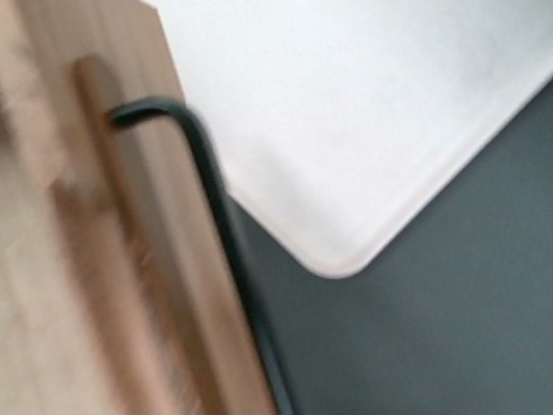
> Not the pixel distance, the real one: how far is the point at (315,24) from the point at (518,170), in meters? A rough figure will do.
0.18 m
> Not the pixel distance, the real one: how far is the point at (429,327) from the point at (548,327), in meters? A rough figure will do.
0.09 m
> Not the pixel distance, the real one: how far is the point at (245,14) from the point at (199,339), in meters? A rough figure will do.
0.30 m
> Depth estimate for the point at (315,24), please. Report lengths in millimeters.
484 mm
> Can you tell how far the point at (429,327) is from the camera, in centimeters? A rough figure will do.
49 cm
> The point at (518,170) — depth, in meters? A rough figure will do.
0.46 m
